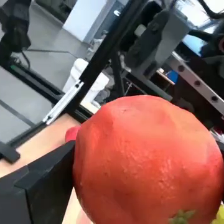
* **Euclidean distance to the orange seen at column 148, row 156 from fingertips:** 1.6 in
